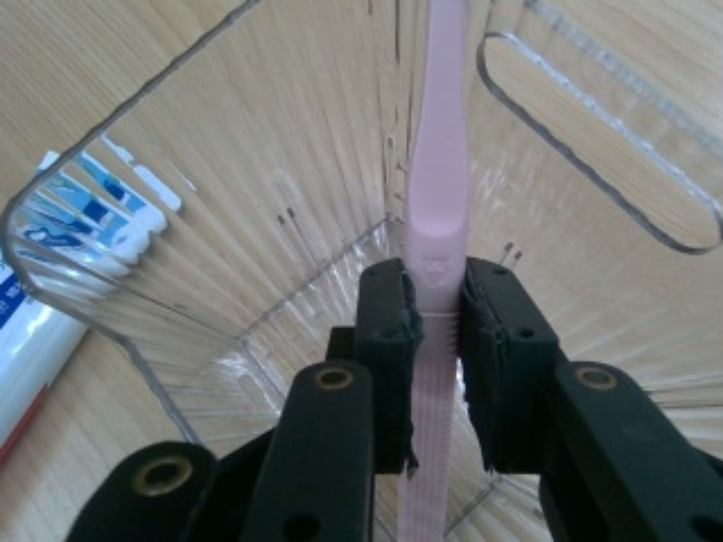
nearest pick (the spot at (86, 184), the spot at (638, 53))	The spot at (86, 184)
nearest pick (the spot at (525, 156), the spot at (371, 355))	The spot at (371, 355)
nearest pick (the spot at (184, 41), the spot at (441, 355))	The spot at (441, 355)
